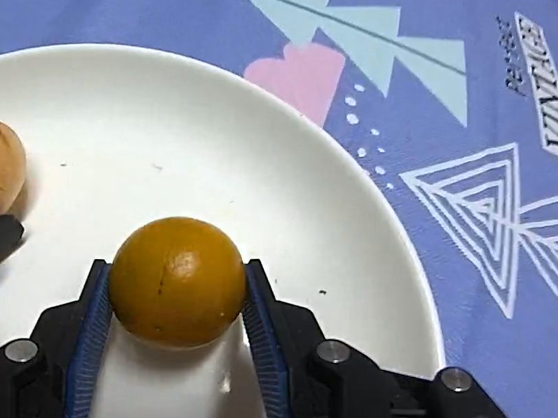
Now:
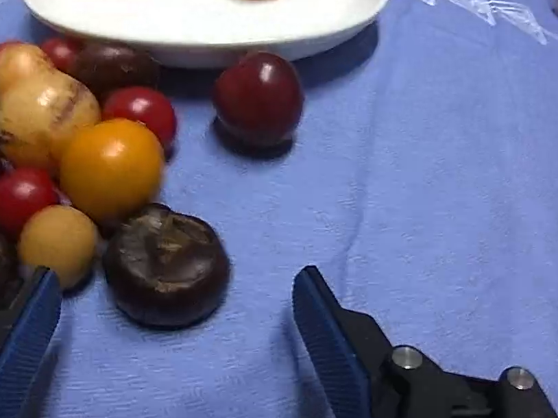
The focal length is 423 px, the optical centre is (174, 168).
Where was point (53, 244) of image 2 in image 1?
out of view
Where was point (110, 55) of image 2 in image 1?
out of view
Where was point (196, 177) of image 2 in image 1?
out of view
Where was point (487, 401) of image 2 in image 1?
on the gripper
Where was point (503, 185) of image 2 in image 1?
out of view
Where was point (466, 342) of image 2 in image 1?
out of view
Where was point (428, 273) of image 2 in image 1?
out of view
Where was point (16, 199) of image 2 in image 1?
out of view
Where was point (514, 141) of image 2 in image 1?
out of view
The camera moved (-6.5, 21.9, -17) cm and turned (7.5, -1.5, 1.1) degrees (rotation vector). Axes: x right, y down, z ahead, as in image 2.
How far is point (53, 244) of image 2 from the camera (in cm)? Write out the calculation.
Match in image 1: out of view, so can't triangulate
Depth by eye ≈ 13.1 cm
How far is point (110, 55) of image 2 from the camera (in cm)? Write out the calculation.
Match in image 1: out of view, so can't triangulate
Depth by eye ≈ 18.0 cm
